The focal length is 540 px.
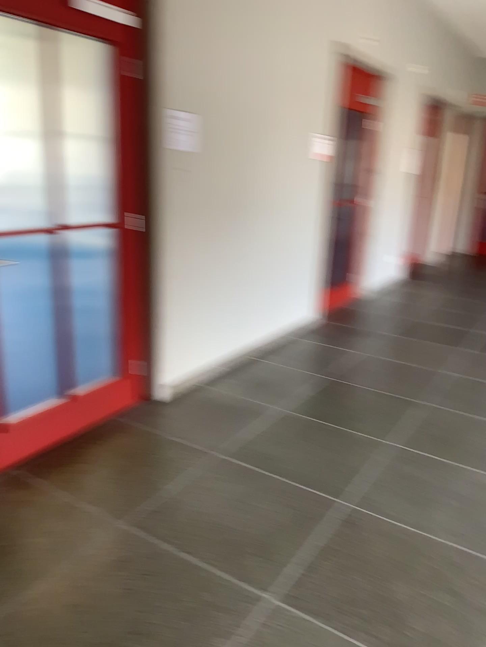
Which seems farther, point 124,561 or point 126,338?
point 126,338

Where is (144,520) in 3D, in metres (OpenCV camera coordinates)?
(-0.41, 0.82, 2.23)

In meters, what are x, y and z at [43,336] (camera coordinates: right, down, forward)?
(-0.98, 0.07, 2.64)

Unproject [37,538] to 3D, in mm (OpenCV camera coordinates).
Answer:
(-802, 845, 2104)

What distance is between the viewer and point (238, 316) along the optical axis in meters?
4.13

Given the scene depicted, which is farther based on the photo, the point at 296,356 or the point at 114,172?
the point at 296,356

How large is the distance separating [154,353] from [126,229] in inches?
31.6

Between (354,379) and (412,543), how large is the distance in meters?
1.77

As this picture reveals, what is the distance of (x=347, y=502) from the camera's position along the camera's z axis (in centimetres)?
242

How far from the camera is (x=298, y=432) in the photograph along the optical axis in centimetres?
305

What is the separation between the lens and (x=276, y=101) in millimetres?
4055

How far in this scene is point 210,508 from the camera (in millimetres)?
2336

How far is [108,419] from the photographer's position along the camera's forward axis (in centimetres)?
306

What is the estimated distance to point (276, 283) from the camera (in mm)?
4621

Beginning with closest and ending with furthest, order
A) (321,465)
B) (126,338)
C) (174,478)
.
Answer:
1. (174,478)
2. (321,465)
3. (126,338)

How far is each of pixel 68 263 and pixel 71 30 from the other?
107 cm

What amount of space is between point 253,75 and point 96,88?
4.67 ft

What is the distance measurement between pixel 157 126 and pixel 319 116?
2309 millimetres

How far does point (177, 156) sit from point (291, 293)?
6.78 ft

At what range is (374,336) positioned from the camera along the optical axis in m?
4.93

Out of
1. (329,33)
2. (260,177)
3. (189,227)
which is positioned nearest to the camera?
(189,227)

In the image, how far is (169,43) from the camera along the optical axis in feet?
9.68

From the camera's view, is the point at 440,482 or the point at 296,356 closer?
the point at 440,482
